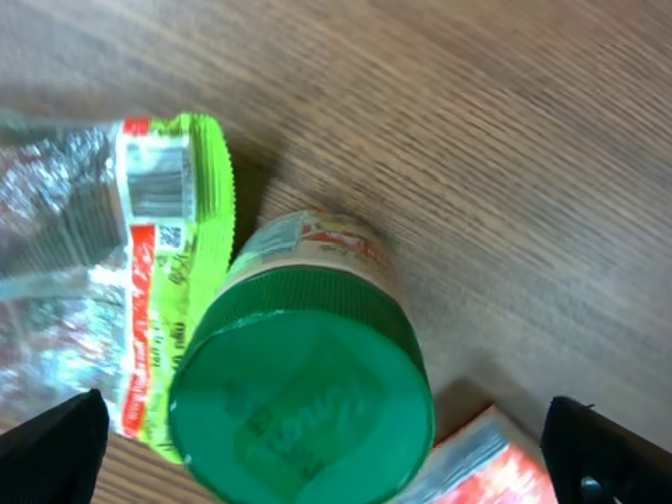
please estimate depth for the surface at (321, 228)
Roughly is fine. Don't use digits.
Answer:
Fifteen centimetres.
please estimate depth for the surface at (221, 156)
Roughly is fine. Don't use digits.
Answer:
Fourteen centimetres.
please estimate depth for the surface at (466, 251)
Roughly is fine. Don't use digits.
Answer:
Eighteen centimetres.
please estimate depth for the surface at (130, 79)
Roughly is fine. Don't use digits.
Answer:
Sixteen centimetres.
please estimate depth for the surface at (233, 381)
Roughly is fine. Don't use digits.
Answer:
Eleven centimetres.
